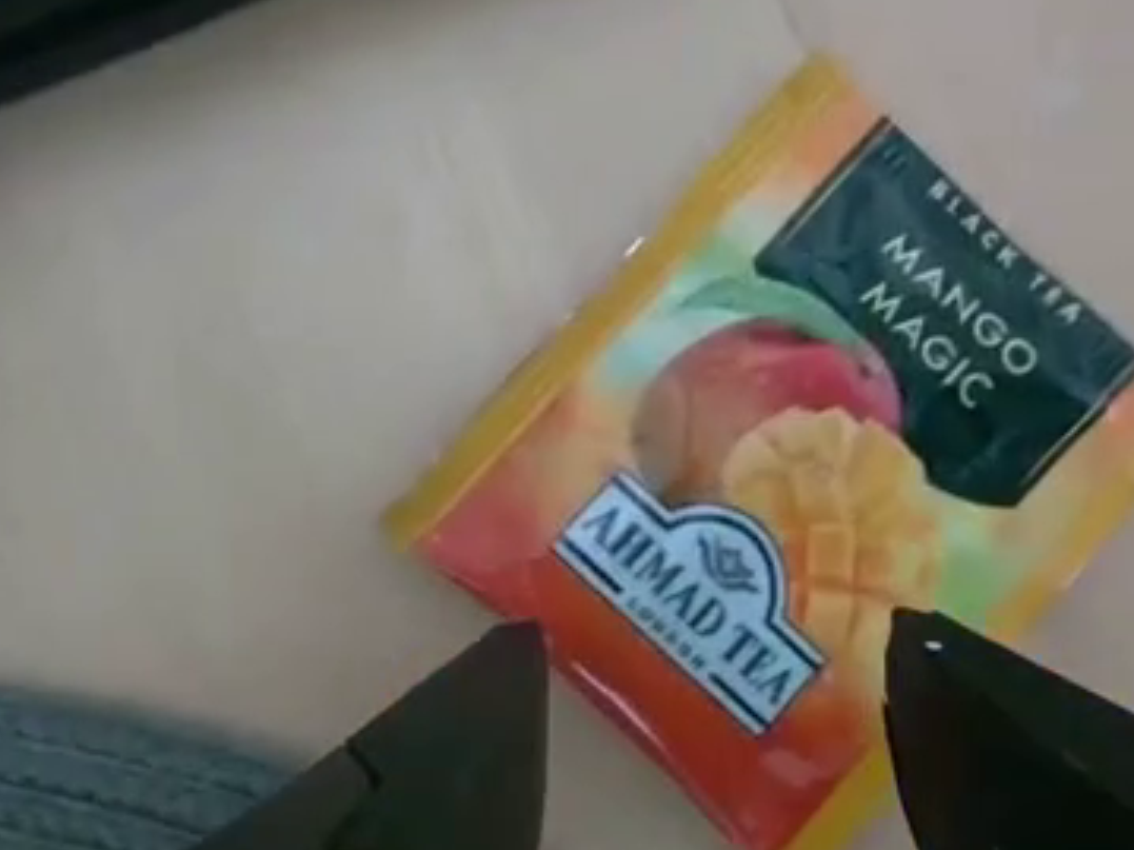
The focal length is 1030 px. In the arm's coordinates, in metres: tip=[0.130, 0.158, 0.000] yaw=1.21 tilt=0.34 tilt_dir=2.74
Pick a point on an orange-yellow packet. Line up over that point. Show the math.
Orange-yellow packet: at (797, 529)
Spot straight below the gripper: (695, 615)
Error right in the image ≈ 0.013 m
Error up in the image ≈ 0.010 m
Image right, in the arm's axes = (cos(yaw), sin(yaw)) = (cos(1.21), sin(1.21)) = (0.353, 0.936)
Image up, in the arm's axes = (-sin(yaw), cos(yaw)) = (-0.936, 0.353)
Move = error right × image right + error up × image up = 0.013 × (0.353, 0.936) + 0.010 × (-0.936, 0.353) = (-0.005, 0.016) m
Goal = tip + move = (0.130, 0.158) + (-0.005, 0.016) = (0.125, 0.174) m
Distance to move = √((-0.005)² + 0.016²) = 0.017 m
Lined up already (within 0.02 m)? 0.017 < 0.02, so yes
